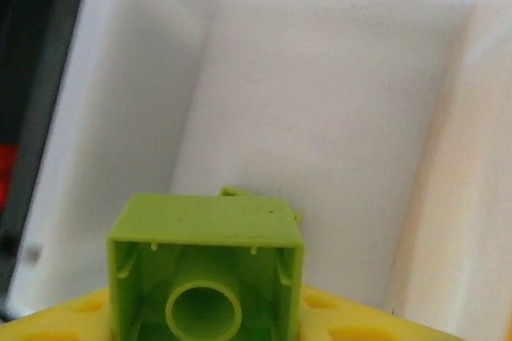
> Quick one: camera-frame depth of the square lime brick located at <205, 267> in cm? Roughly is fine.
7 cm
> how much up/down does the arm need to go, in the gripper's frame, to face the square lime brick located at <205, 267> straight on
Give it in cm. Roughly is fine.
2 cm up
